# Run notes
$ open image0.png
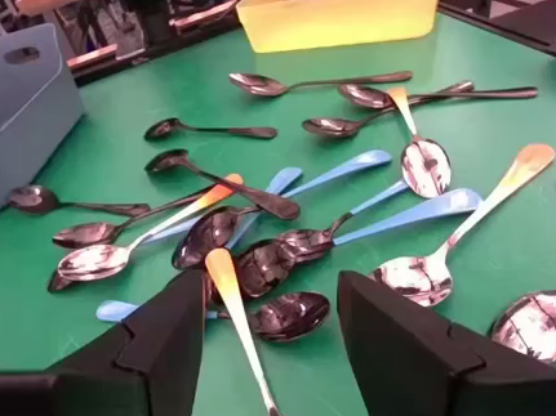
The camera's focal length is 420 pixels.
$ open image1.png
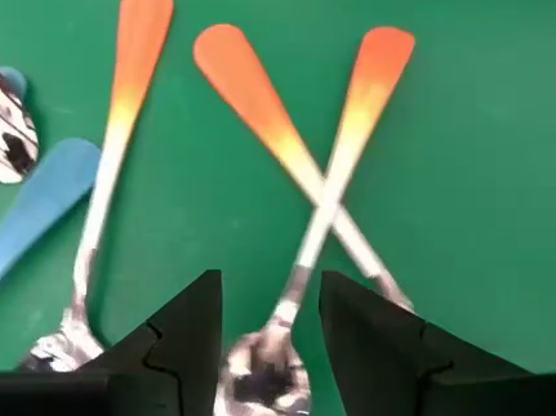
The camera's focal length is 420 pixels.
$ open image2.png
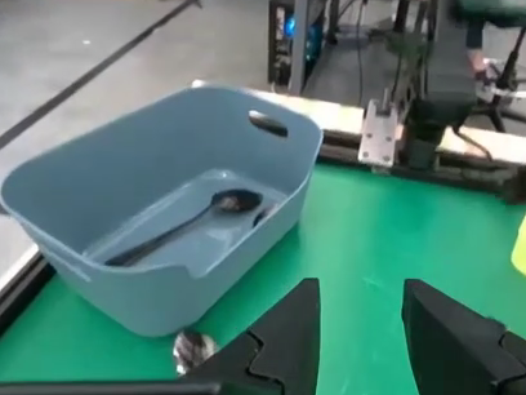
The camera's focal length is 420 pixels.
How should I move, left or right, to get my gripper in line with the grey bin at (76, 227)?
Left, judging by the image.
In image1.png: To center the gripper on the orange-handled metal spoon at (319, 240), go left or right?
Confirmed: right.
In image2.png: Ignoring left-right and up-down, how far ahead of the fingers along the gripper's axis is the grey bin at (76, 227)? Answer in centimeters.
Around 28.6cm forward.
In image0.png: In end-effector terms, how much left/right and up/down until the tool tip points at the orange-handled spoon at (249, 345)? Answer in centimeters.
Move the gripper 0.1cm left and 10.0cm down.
